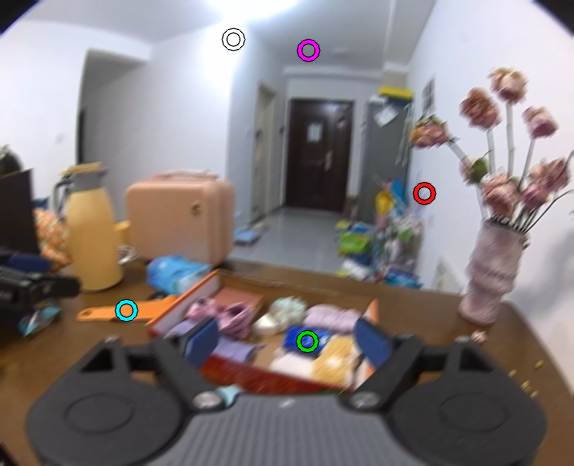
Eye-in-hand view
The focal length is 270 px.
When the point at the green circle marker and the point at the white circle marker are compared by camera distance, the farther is the point at the white circle marker.
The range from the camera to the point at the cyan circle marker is 0.5m.
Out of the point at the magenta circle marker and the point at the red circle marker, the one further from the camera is the point at the magenta circle marker.
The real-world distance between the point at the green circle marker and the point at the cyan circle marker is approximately 0.4m.
